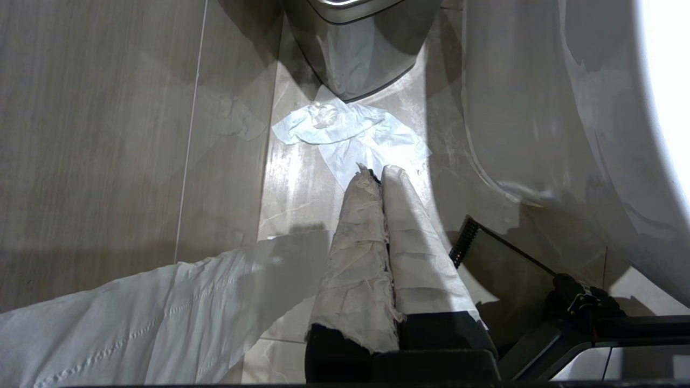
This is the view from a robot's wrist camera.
From the camera, how far is the surface at (41,224), in centimetres? Use a full sentence.
The surface at (41,224) has a depth from the camera of 18.8 cm.
depth from camera for the surface at (257,165)
Use centimetres. Use a full sentence.
Along the camera's viewing axis, the surface at (257,165) is 57.4 cm out.
what is distance of the surface at (7,136) to the camera
Use centimetres. Use a full sentence.
The depth at the surface at (7,136) is 16.3 cm.
Please estimate how far the surface at (414,33) lies from the surface at (77,41). Use centimetres. Use a full sentence.
The direct distance between the surface at (414,33) and the surface at (77,41) works out to 39.1 cm.
Which is nearer to us in this shot, the surface at (414,33) or the surface at (94,269)? Use a full sentence.
Checking the surface at (414,33) against the surface at (94,269), the one with less depth is the surface at (94,269).
Find the real distance, not the image one, between the surface at (94,269) and the surface at (175,171). Use centimetres. Use a full sentence.
Between the surface at (94,269) and the surface at (175,171), the distance is 11.7 cm.
Identify the one closer to the camera: the surface at (175,171) or the surface at (77,41). Use a full sentence.
Comparing how far the surface at (175,171) and the surface at (77,41) are from the camera, the nearer is the surface at (77,41).
